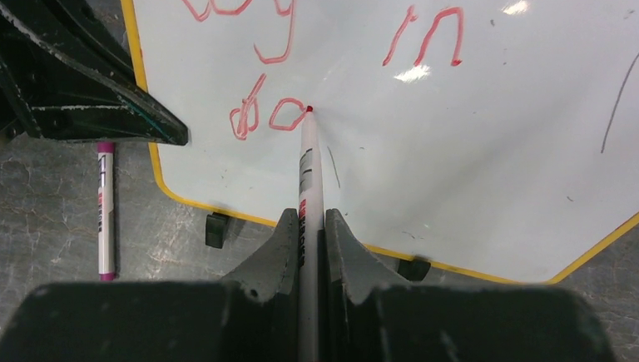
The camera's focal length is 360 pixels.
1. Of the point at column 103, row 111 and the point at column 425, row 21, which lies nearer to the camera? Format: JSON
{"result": "point at column 425, row 21"}
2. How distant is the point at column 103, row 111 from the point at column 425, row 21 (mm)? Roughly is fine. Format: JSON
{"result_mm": 181}
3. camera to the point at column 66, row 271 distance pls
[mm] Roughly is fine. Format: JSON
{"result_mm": 279}
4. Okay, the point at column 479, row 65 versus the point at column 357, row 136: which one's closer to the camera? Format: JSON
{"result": "point at column 479, row 65"}
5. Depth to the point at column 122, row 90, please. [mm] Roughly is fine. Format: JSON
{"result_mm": 194}
